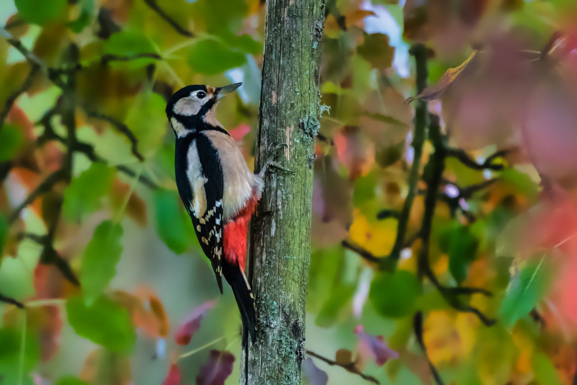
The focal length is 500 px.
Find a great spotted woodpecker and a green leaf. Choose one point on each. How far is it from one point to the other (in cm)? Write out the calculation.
Great spotted woodpecker: at (214, 187), depth ≈ 41.4 cm
Green leaf: at (100, 259), depth ≈ 39.7 cm
Gap across the image ≈ 10.5 cm
Depth gap = 41.4 - 39.7 = 1.7 cm
Distance = √(gap across the image² + depth gap²) = √(10.5² + 1.7²) = 10.6 cm
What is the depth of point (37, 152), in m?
0.492
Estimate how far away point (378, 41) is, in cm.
44.7
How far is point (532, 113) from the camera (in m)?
0.260
